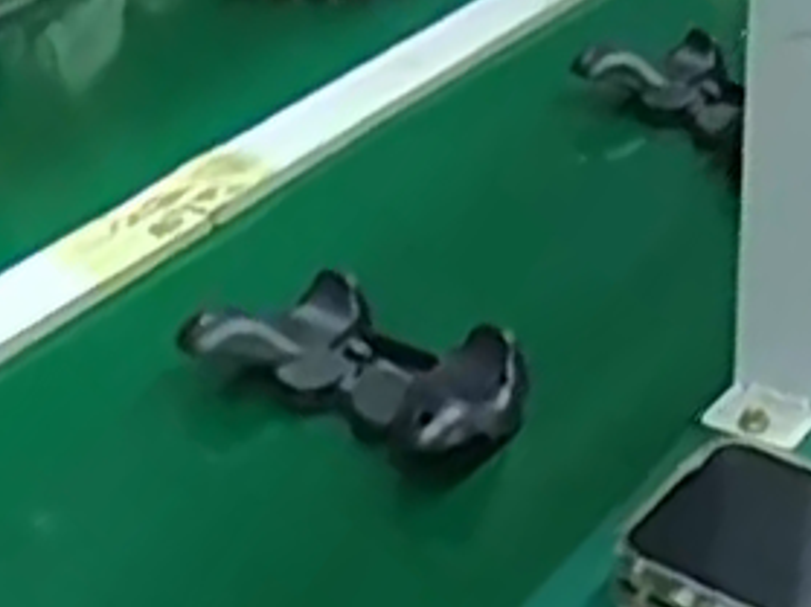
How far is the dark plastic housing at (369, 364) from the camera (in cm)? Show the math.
Edges: (194, 313), (521, 425)
Real size ≈ 14.7 cm
Size in pixels = √((521 − 194)² + (425 − 313)²) = 346 px
Focal length ≈ 1670 px
Distance from the camera = focal length × real size / size in pixels = 1670 × 14.7 / 346 = 71.0 cm
